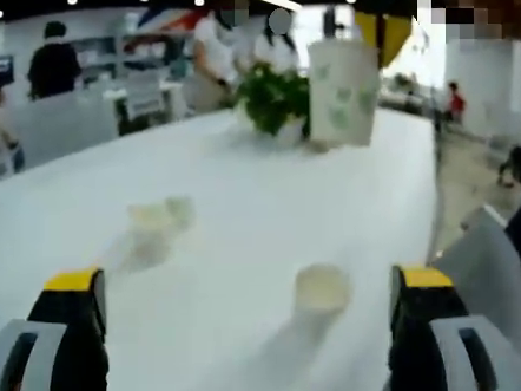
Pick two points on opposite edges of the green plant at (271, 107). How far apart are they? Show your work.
Real size ≈ 22.9 cm
Edge pixels: (271, 135), (273, 71)
Size in the image = √((273 − 271)² + (135 − 71)²) = 64 px
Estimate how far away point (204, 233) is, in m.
0.485
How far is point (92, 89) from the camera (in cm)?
97.7
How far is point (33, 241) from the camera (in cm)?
41.0
